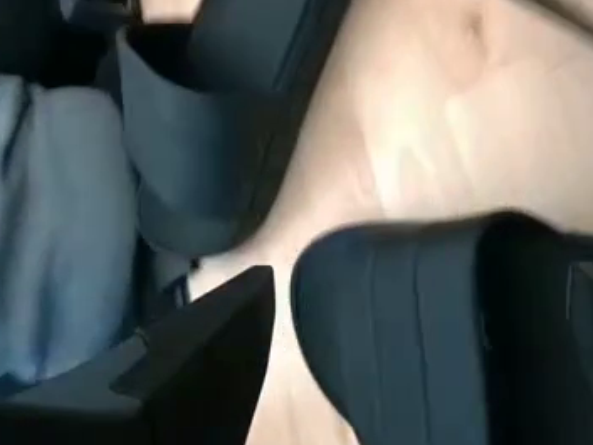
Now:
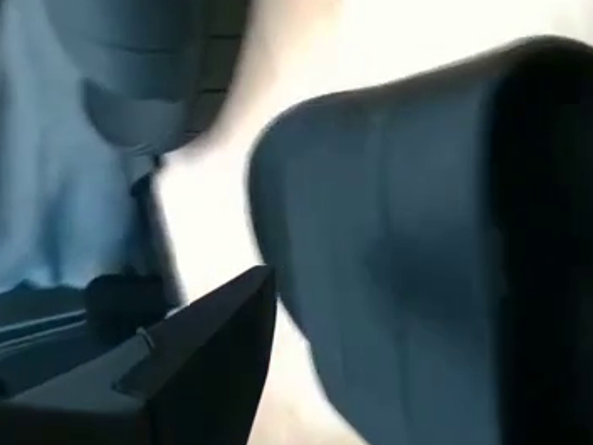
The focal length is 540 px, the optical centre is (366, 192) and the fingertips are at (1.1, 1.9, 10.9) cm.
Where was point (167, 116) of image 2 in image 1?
[219, 232]
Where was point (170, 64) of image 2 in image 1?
[229, 195]
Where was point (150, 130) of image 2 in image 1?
[201, 240]
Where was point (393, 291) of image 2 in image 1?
[421, 370]
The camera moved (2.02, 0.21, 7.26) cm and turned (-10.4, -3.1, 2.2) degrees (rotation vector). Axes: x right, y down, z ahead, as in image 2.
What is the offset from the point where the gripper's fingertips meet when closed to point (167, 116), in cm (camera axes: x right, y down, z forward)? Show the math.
Same point in image 1: (219, 232)
Lens distortion: small
With the camera's turn undone = (219, 232) rotated by (10.4, 3.1, -2.2) degrees = (249, 139)
Shift in x = 249 - 167 = 82 px
Pixels from centre = 249 - 366 = -117 px
Depth = (focal length * move right - pixels from centre * move ahead) / shift = (540 * 2.02 - (-117) * 7.26) / 82 = (1090.8 - (-849.42)) / 82 = 1940.22 / 82 = 23.7 cm
Right of the camera = (x - centre x) * depth / focal length = (167 - 366) * 23.7 / 540 = -8.7 cm
Down from the camera = (y - centre y) * depth / focal length = (116 - 192) * 23.7 / 540 = -3.3 cm
From the fingertips = (right, down, depth) - fingertips = (-8.7, -3.3, 23.7) - (1.1, 1.9, 10.9) = (-9.8, -5.2, 12.8) cm
Would closing now pinch that exact spot? no
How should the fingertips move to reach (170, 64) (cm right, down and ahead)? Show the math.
Same point in image 1: (229, 195)
Lens distortion: small
With the camera's turn undone = (229, 195) rotated by (10.4, 3.1, -2.2) degrees = (256, 101)
Shift in x = 256 - 170 = 86 px
Pixels from centre = 256 - 366 = -110 px
Depth = (focal length * move right - pixels from centre * move ahead) / shift = (540 * 2.02 - (-110) * 7.26) / 86 = (1090.8 - (-798.6)) / 86 = 1889.4 / 86 = 22.0 cm
Right of the camera = (x - centre x) * depth / focal length = (170 - 366) * 22.0 / 540 = -8.0 cm
Down from the camera = (y - centre y) * depth / focal length = (64 - 192) * 22.0 / 540 = -5.2 cm
From the fingertips = (right, down, depth) - fingertips = (-8.0, -5.2, 22.0) - (1.1, 1.9, 10.9) = (-9.1, -7.1, 11.1) cm
Would closing now pinch that exact spot? no
